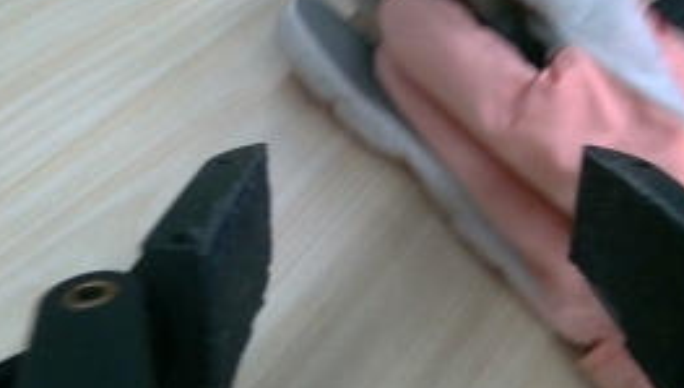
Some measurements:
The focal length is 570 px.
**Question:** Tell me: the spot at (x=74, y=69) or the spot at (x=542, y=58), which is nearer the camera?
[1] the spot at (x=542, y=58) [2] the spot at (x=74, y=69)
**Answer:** 1

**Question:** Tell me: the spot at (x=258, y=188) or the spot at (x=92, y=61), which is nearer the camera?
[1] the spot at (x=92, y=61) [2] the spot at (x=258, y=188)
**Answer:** 2

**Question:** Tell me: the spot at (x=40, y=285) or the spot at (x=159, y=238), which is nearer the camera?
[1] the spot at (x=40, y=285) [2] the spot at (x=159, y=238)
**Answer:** 2

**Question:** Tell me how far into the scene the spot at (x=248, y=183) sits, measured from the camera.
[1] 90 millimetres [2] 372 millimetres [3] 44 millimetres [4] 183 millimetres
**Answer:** 1

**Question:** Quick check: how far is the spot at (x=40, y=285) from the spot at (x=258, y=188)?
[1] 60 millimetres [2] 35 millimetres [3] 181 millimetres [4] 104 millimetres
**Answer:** 4

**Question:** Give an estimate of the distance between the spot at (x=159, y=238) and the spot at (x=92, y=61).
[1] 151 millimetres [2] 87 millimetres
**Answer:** 1

